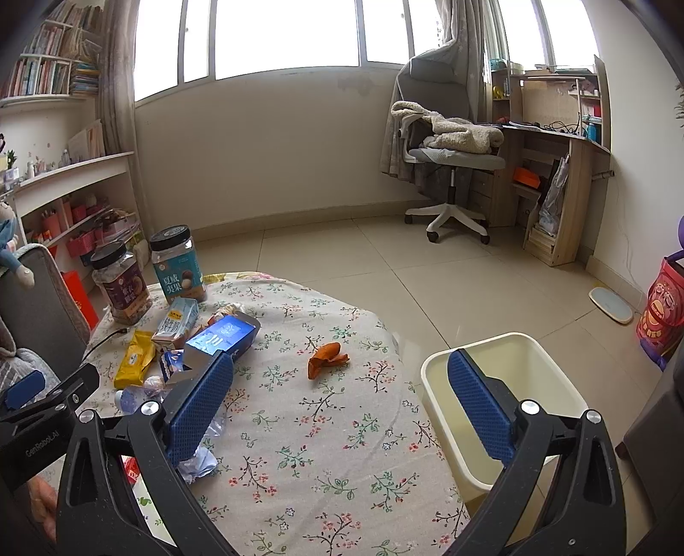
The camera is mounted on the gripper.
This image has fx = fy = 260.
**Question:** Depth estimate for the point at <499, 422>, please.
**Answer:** 64 millimetres

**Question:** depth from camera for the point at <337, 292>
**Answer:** 1008 millimetres

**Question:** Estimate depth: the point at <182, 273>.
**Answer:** 459 millimetres

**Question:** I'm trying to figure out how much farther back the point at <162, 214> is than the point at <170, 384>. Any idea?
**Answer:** 1159 millimetres

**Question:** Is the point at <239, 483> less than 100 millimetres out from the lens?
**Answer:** No

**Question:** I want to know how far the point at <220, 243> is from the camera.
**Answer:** 1558 millimetres

